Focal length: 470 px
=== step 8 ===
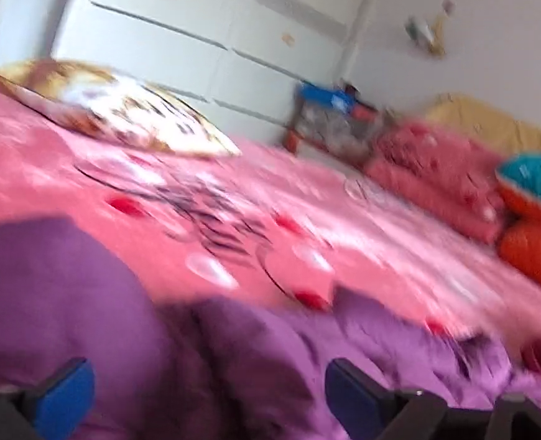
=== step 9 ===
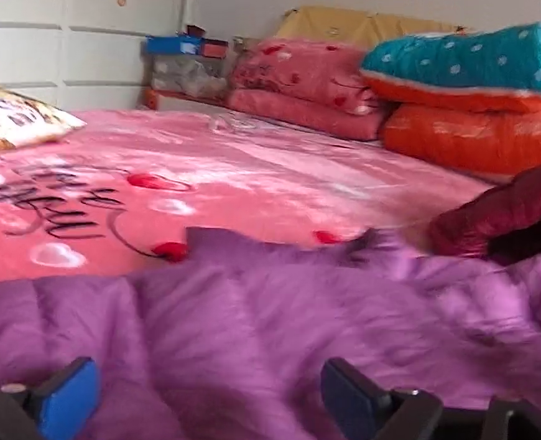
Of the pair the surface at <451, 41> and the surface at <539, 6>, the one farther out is the surface at <539, 6>.
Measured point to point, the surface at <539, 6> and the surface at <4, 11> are two thousand one hundred forty-nine millimetres apart.
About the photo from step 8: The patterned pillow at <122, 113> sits six hundred fifteen millimetres from the camera.
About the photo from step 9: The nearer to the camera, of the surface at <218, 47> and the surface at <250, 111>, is the surface at <250, 111>.
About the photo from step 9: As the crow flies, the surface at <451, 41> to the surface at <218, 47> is one thousand three hundred fifty millimetres.
